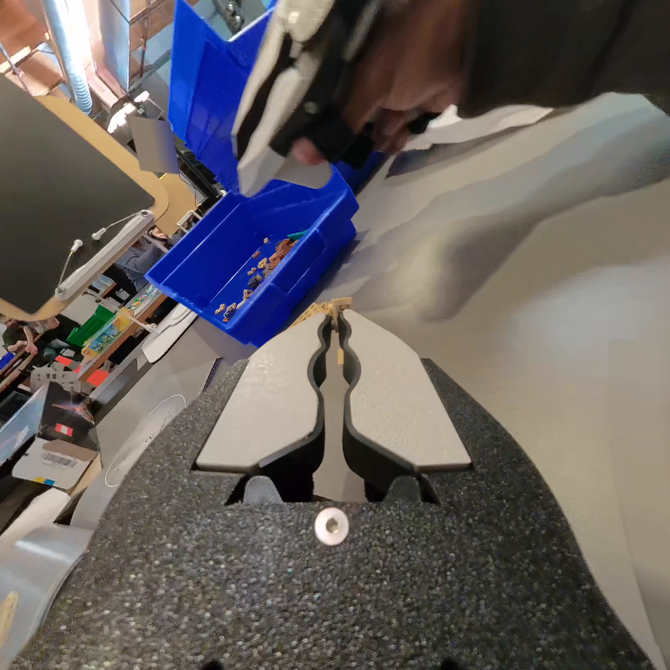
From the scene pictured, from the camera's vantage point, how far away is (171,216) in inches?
64.89

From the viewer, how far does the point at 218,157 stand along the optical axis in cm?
48.1

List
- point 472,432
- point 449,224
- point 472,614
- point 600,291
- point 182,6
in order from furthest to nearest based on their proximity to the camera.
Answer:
point 182,6
point 449,224
point 600,291
point 472,432
point 472,614

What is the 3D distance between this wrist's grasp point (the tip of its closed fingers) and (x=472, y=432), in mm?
88

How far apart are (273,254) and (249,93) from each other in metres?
0.27

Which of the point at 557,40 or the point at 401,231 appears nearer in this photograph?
the point at 557,40

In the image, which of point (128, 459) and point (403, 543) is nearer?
point (403, 543)

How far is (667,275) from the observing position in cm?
13.5

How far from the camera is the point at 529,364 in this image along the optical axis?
146mm

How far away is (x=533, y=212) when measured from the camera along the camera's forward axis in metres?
0.21

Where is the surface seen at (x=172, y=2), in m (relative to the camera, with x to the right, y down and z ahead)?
(-2.698, -5.533, 4.679)

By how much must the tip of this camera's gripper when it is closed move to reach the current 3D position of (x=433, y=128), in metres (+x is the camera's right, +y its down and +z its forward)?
(0.114, -0.227, 0.179)

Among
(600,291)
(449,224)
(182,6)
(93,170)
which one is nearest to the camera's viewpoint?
(600,291)

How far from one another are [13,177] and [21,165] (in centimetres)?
2.4

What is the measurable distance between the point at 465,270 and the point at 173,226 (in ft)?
6.24

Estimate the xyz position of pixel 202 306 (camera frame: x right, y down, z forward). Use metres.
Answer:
(-0.237, -0.051, 0.501)

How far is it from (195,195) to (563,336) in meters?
2.10

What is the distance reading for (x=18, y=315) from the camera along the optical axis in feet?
1.48

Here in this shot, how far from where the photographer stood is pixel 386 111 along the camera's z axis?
19.5 centimetres

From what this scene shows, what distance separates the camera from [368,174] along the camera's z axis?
1.484 feet

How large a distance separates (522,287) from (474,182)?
153 mm

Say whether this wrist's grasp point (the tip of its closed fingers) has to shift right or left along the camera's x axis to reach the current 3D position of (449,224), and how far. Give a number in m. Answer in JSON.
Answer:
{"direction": "right", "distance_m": 0.105}

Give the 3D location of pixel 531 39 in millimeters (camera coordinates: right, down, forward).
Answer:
(106, -159, 151)

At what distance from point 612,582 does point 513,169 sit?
286 mm

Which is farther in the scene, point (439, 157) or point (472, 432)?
point (439, 157)

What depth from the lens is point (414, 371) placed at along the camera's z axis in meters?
0.09

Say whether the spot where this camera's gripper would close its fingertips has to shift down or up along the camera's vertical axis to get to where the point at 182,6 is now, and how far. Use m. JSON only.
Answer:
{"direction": "up", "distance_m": 0.320}
